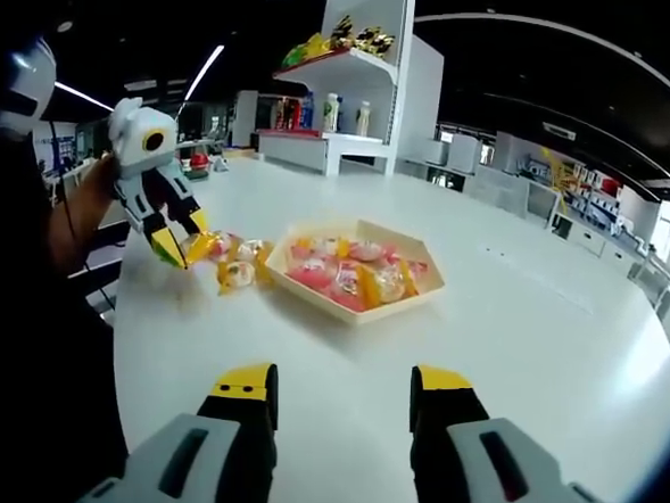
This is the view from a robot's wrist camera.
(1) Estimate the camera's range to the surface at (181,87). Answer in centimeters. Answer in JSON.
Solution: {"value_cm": 394.5}
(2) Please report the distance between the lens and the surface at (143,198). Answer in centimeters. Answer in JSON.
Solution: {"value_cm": 19.3}
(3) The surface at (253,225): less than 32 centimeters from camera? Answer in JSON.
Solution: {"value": false}
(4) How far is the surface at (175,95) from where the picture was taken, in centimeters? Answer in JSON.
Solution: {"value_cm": 397.4}
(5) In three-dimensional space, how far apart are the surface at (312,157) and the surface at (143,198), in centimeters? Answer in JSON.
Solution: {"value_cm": 79.0}
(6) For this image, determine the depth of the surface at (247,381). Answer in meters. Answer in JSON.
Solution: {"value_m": 0.080}
